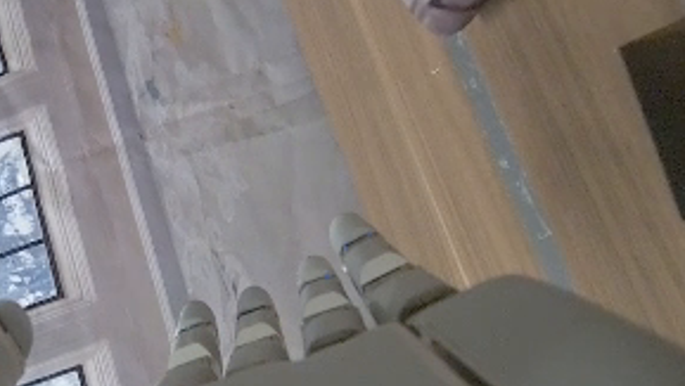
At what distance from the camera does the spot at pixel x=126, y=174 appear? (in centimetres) 48.4 centimetres
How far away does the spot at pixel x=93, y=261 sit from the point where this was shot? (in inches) 18.0 inches
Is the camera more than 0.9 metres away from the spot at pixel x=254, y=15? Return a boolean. false
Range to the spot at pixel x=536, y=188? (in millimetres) 267 millimetres
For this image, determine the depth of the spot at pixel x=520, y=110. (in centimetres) 25.9 centimetres
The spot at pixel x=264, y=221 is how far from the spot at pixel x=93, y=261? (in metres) 0.168 metres
